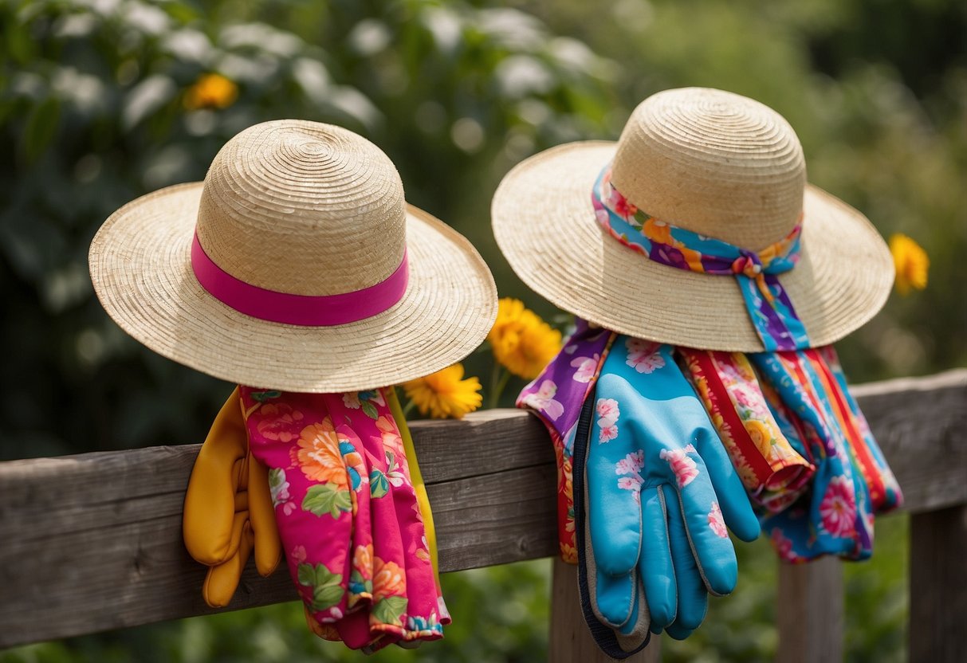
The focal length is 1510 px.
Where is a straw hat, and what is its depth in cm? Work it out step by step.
Position in the image: (293, 268)
Edges: (93, 245), (493, 291)
Size in the image = √((493 − 93)² + (291 − 245)²) = 403 px
True size ≈ 35.1 cm
Depth = focal length × true size ÷ size in the image = 1510 × 35.1 ÷ 403 = 131.5 cm
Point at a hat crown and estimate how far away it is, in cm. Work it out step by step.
Position in the image: (304, 209)
Edges: (201, 194), (404, 224)
Size in the image = √((404 − 201)² + (224 − 194)²) = 205 px
True size ≈ 17.7 cm
Depth = focal length × true size ÷ size in the image = 1510 × 17.7 ÷ 205 = 130.4 cm
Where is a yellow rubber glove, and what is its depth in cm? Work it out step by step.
Position in the image: (228, 508)
Edges: (226, 604), (232, 391)
Size in the image = √((232 − 226)² + (604 − 391)²) = 213 px
True size ≈ 18.2 cm
Depth = focal length × true size ÷ size in the image = 1510 × 18.2 ÷ 213 = 129.0 cm
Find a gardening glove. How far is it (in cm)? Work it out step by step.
Position in the image: (658, 493)
Edges: (638, 339), (676, 635)
Size in the image = √((676 − 638)² + (635 − 339)²) = 298 px
True size ≈ 27.2 cm
Depth = focal length × true size ÷ size in the image = 1510 × 27.2 ÷ 298 = 137.8 cm
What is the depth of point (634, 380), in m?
1.44
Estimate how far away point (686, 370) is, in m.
1.49
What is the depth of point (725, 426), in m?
1.46
